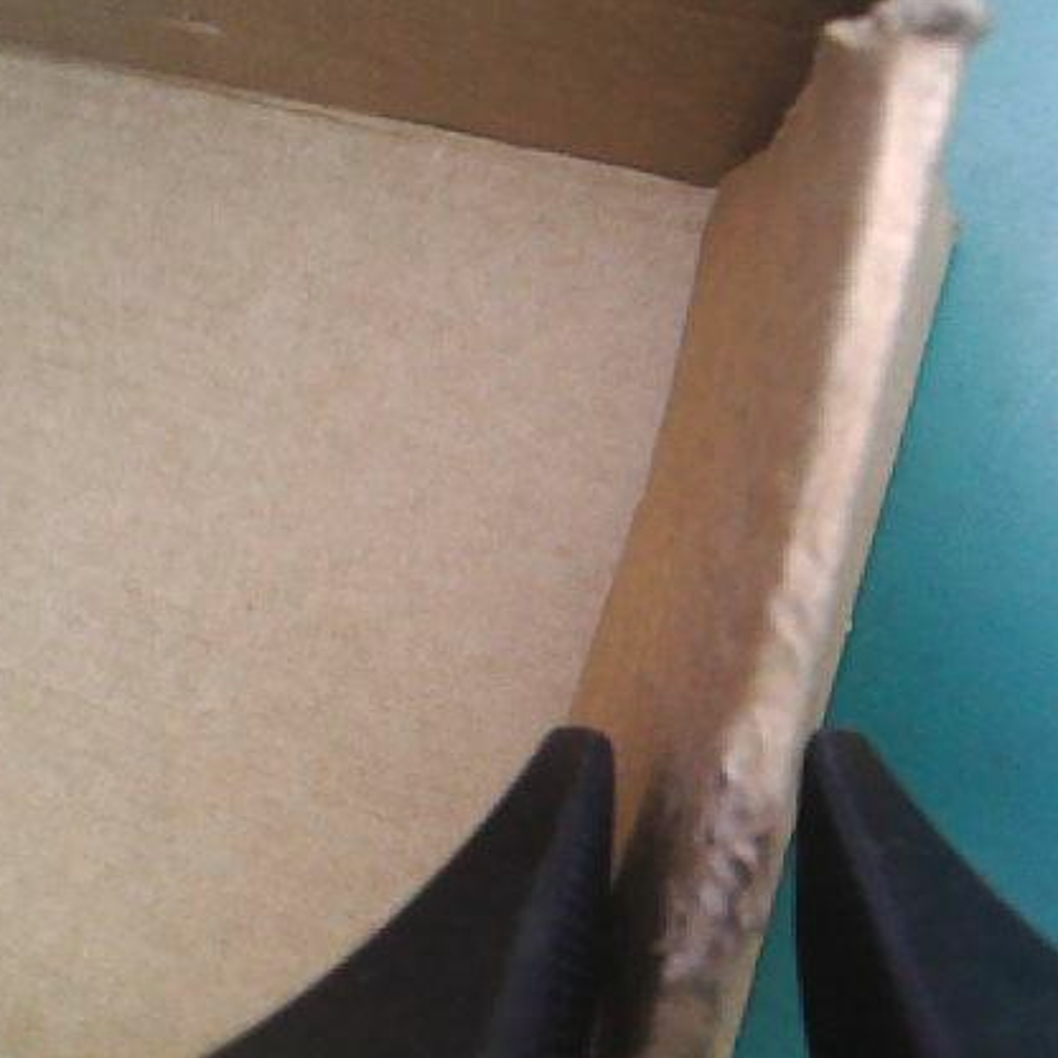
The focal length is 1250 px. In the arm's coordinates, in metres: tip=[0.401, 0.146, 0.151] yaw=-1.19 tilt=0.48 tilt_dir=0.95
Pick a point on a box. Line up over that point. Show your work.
Box: pixel (214, 525)
Where the gripper would land: (819, 723)
Offset right in the image ≈ -0.101 m
Offset up in the image ≈ 0.028 m
Image right, in the arm's axes = (cos(yaw), sin(yaw)) = (cos(-1.19), sin(-1.19)) = (0.372, -0.928)
Image up, in the arm's axes = (-sin(yaw), cos(yaw)) = (0.928, 0.372)
Move = offset right * image right + offset up * image up = -0.101 * (0.372, -0.928) + 0.028 * (0.928, 0.372) = (-0.012, 0.104) m
Goal = tip + move = (0.401, 0.146) + (-0.012, 0.104) = (0.389, 0.250) m
Distance to move = sqrt((-0.012)^2 + 0.104^2) = 0.105 m
Lined up to begin with (within 0.02 m)? 0.105 >= 0.02, so no
